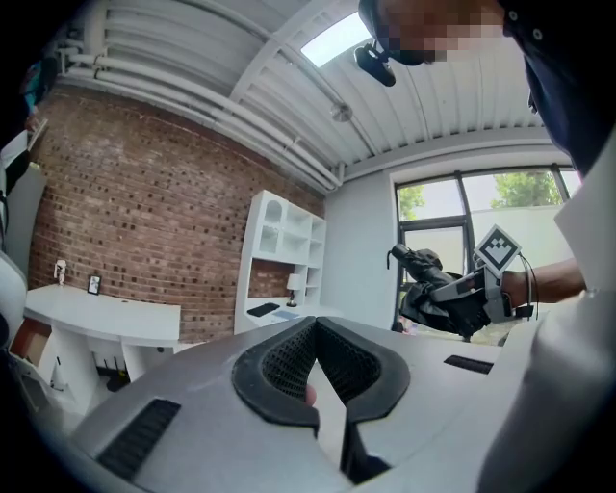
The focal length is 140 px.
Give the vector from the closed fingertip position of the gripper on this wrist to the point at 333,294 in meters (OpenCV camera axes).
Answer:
(0.277, 0.645, 1.941)

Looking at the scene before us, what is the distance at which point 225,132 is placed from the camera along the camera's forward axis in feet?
3.996

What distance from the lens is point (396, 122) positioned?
4.230ft

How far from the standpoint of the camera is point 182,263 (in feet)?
3.312

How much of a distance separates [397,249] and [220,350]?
15.96 inches

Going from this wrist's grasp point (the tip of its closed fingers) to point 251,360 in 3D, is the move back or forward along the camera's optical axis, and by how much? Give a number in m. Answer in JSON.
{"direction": "back", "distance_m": 0.059}

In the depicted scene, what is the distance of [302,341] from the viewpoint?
3.45 inches

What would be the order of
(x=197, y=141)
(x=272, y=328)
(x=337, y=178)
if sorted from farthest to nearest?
(x=337, y=178), (x=197, y=141), (x=272, y=328)

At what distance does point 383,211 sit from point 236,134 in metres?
1.990

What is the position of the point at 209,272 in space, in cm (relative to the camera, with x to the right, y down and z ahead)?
(-97.9, 24.1, 118.4)

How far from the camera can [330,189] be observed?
2.238m

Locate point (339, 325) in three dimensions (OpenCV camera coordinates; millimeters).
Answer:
(18, 56, 94)

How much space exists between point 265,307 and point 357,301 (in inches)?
45.52

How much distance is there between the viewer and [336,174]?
2.207 meters

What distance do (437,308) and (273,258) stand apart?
1.307 meters

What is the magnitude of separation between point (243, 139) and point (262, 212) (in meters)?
0.912

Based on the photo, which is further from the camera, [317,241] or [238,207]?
[317,241]

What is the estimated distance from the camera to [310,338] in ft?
0.315

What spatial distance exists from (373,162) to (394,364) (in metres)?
2.403

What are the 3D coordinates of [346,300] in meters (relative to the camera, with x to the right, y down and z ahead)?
(0.452, 0.749, 1.898)

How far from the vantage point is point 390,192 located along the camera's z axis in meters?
1.784

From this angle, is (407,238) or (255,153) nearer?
(255,153)

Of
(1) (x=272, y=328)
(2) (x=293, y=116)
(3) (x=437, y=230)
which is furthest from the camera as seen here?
(3) (x=437, y=230)

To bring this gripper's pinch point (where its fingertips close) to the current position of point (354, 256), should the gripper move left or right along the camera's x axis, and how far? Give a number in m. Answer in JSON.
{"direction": "right", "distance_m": 0.553}

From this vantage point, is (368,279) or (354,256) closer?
(368,279)

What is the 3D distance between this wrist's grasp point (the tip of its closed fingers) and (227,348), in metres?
0.073

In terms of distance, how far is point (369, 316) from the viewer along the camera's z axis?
5.451ft
